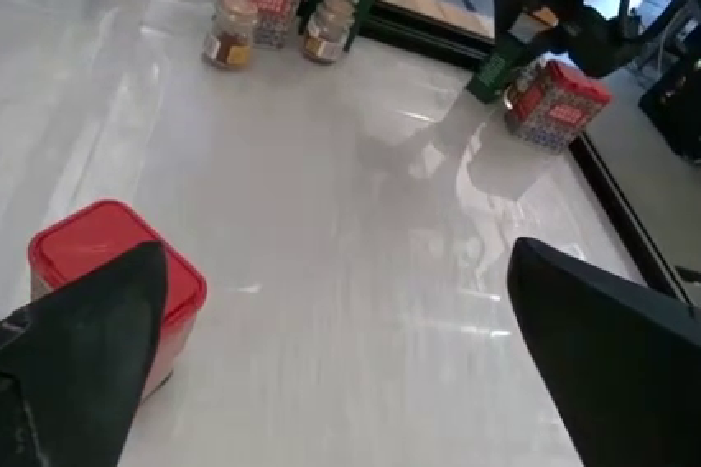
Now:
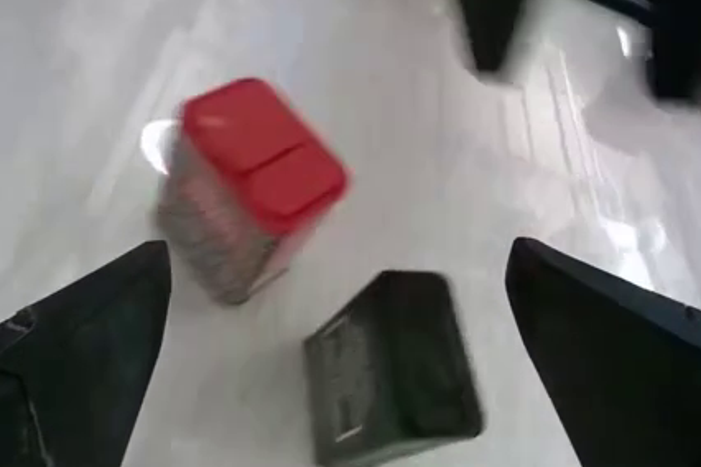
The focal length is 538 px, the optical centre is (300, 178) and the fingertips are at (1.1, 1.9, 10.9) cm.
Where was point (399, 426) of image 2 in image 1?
out of view
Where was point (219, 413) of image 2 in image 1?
out of view
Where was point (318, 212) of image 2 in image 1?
[182, 321]
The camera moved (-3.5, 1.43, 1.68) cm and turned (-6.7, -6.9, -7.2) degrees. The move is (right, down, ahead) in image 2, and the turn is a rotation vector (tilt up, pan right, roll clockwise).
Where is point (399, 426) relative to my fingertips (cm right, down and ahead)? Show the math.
In image 1: out of view, so can't triangulate
Estimated depth ≈ 17.0 cm
Right of the camera = (x − centre x) × depth ÷ focal length = (399 − 300) × 17.0 ÷ 538 = 3.1 cm
Down from the camera = (y − centre y) × depth ÷ focal length = (426 − 178) × 17.0 ÷ 538 = 7.8 cm
From the fingertips = (right, down, depth) − fingertips = (3.1, 7.8, 17.0) − (1.1, 1.9, 10.9) = (2.0, 5.9, 6.1) cm
Is that point where the fingertips would close? no
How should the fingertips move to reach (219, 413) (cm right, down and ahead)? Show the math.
In image 1: out of view, so can't triangulate
Estimated depth ≈ 23.0 cm
Right of the camera = (x − centre x) × depth ÷ focal length = (219 − 300) × 23.0 ÷ 538 = -3.5 cm
Down from the camera = (y − centre y) × depth ÷ focal length = (413 − 178) × 23.0 ÷ 538 = 10.0 cm
From the fingertips = (right, down, depth) − fingertips = (-3.5, 10.0, 23.0) − (1.1, 1.9, 10.9) = (-4.6, 8.1, 12.1) cm
Is that point where the fingertips would close? no
